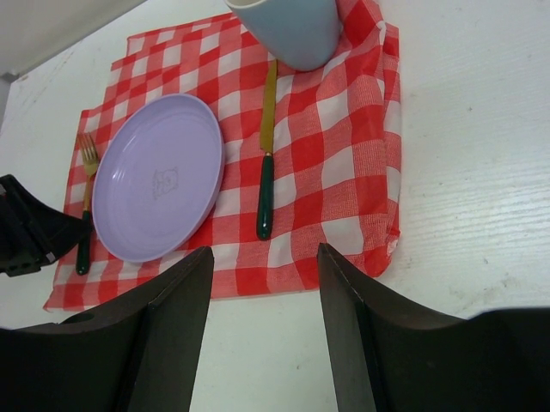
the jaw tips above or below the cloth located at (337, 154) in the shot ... below
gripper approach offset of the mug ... 0.213 meters
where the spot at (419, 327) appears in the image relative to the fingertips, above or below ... below
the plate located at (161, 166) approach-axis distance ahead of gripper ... 0.219 meters
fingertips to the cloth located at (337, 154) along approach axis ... 0.129 meters
